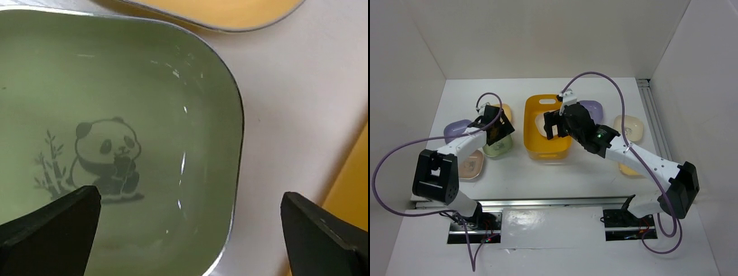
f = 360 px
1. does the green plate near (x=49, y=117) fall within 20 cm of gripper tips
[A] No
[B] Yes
[B]
